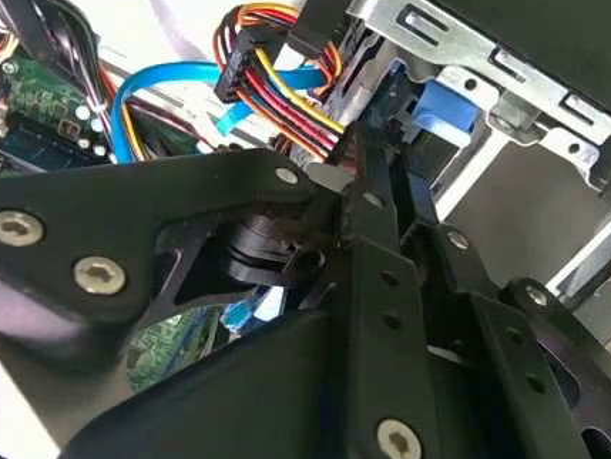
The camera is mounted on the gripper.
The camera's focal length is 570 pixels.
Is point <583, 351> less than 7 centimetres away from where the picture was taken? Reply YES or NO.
NO

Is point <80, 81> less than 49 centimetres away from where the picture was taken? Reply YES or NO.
YES

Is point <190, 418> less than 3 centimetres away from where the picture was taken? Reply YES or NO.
NO

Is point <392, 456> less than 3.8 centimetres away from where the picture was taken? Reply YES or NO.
NO

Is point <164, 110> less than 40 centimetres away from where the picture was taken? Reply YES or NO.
YES

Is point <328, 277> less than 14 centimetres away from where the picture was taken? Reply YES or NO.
YES

